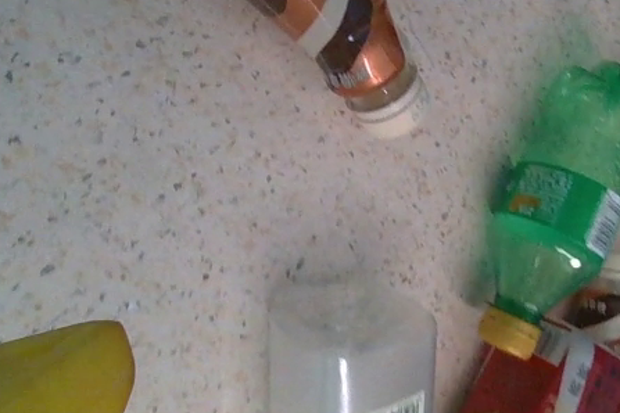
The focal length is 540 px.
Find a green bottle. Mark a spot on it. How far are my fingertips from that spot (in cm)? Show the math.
Where the fingertips would meet: at (397, 354), depth: about 9.3 cm
Green bottle: at (558, 215), depth: about 26.3 cm
Ahead = object depth - fingertip depth = 26.3 - 9.3 = 17.0 cm
Right of the fingertips: about 8.1 cm
Down from the fingertips: about -0.5 cm
Distance = sqrt(ahead^2 + right^2 + down^2) = sqrt(17.0^2 + 8.1^2 + (-0.5)^2) = 18.8 cm
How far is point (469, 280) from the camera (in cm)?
30.2
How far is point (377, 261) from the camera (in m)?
0.261
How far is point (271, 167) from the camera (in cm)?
22.2
